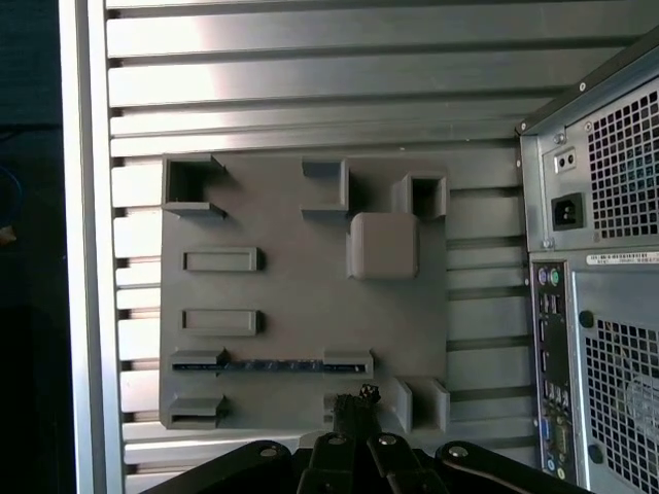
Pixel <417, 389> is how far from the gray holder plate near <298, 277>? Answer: 0.123m
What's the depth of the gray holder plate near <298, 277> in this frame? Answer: 0.311m
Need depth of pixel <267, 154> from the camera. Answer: 0.319m
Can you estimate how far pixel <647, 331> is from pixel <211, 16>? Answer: 0.362m
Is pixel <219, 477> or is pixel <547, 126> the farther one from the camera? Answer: pixel <547, 126>
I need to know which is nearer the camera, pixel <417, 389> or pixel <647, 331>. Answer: pixel <647, 331>
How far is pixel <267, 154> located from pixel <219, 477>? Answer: 0.260m
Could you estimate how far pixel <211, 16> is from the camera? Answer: 0.323m
